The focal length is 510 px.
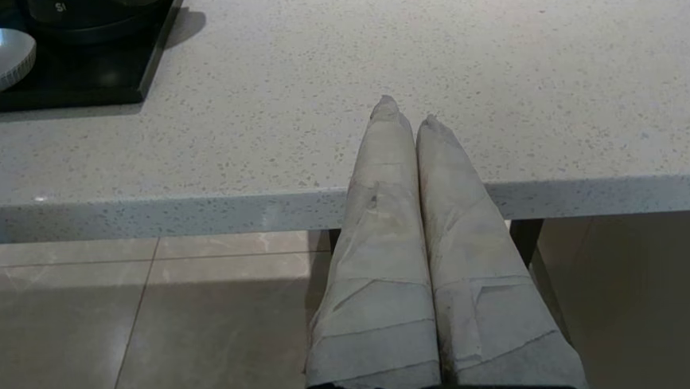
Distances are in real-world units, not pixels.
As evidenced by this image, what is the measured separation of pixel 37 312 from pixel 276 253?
1.865ft

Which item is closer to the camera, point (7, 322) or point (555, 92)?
point (555, 92)

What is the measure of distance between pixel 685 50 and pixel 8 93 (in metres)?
0.55

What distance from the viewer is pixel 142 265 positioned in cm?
130.3

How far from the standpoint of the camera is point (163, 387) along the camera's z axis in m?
1.11

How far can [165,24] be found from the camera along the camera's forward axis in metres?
0.45

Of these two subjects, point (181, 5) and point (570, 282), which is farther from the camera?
point (570, 282)

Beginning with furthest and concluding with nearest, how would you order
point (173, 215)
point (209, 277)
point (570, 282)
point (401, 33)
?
point (209, 277), point (570, 282), point (401, 33), point (173, 215)

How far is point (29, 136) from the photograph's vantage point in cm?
37.3

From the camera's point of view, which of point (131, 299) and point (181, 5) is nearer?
point (181, 5)

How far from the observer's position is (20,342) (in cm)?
118.6

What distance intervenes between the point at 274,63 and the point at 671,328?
0.70m

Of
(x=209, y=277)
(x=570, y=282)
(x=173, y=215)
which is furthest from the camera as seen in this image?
(x=209, y=277)

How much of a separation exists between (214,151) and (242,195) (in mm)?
45

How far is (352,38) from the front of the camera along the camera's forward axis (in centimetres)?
44.5

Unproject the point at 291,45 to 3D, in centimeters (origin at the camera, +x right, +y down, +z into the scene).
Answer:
(-4.6, -13.0, 44.0)

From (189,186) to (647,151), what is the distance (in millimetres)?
315

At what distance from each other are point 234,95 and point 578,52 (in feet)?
0.96

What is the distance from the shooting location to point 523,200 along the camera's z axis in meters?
0.34

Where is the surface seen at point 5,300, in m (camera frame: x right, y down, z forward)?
(-0.807, 0.250, 1.257)

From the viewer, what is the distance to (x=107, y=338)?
1184 millimetres

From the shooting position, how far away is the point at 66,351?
117.0cm

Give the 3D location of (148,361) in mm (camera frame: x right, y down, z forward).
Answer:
(-426, 362, 1143)
